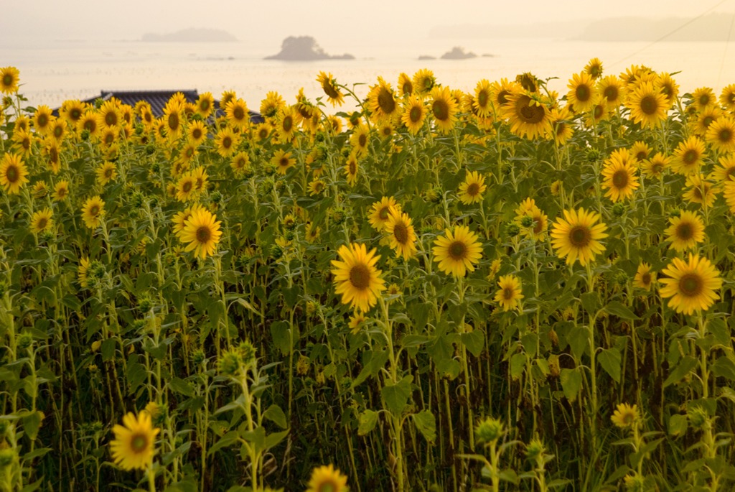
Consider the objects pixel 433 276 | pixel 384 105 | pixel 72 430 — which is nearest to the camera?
pixel 433 276

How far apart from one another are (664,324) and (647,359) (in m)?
0.19

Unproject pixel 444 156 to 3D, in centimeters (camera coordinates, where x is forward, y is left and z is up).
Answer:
(516, -53, 62)

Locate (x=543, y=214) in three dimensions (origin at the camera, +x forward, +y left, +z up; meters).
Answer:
(3.98, -0.94, 0.17)

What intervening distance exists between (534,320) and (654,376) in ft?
2.06

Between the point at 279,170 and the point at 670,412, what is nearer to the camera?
the point at 670,412

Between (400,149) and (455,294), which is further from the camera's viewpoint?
(400,149)

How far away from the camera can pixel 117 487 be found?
148 inches

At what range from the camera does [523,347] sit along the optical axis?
3.14 meters

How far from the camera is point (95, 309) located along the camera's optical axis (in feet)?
11.4

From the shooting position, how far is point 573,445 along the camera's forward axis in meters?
3.41

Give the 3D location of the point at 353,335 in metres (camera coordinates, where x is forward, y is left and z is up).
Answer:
(3.28, 0.06, -0.39)

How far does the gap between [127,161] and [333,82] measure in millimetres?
1652

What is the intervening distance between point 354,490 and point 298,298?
0.93m

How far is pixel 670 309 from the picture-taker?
3.53 metres

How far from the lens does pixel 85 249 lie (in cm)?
549

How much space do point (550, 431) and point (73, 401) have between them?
2.63 metres

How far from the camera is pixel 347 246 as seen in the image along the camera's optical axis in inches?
131

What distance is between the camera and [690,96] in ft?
18.0

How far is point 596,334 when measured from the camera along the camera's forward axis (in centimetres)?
415

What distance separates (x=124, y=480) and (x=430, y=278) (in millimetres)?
1746

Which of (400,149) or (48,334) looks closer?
(48,334)

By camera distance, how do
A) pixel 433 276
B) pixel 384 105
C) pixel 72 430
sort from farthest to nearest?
pixel 384 105, pixel 72 430, pixel 433 276
